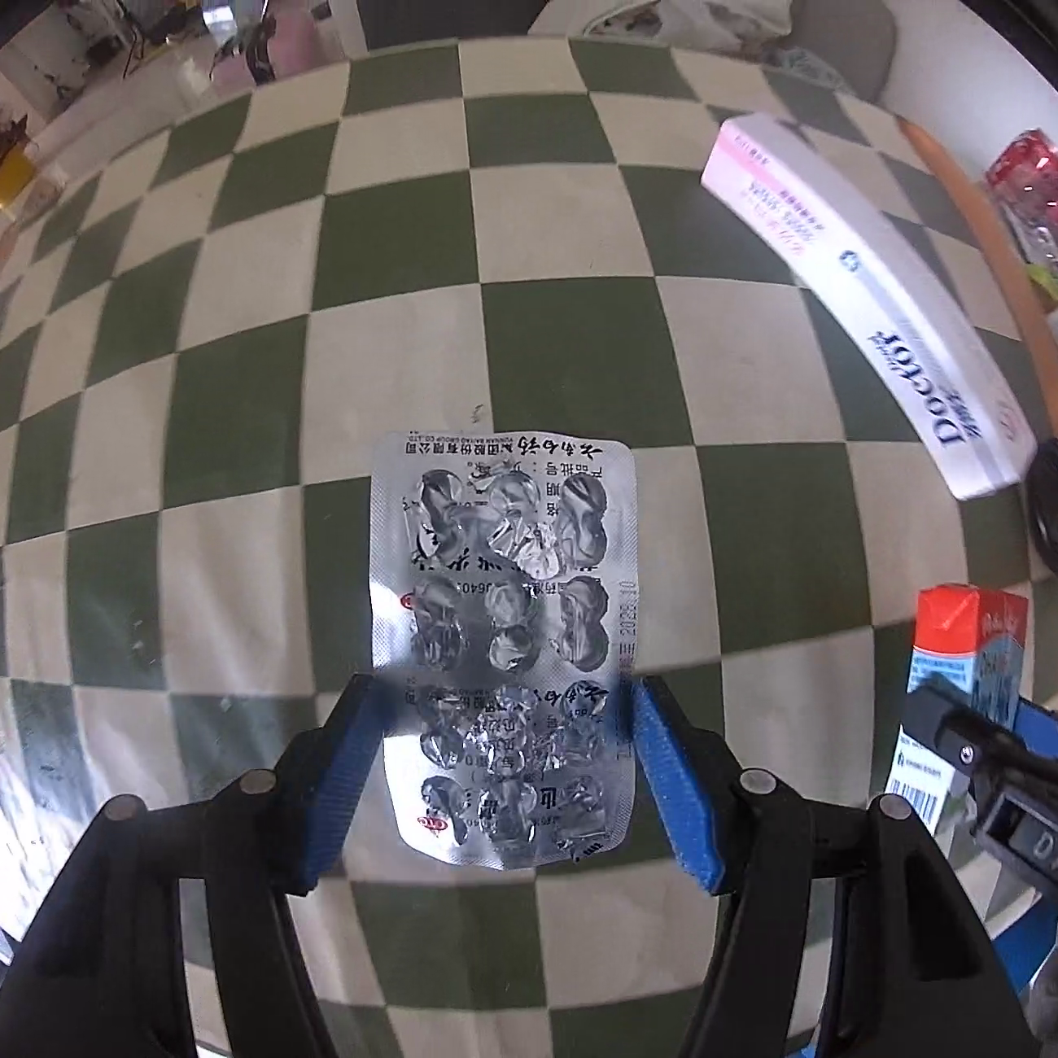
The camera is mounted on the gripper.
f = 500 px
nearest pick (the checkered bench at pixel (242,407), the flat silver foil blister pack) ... the flat silver foil blister pack
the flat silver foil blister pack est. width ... 0.07 m
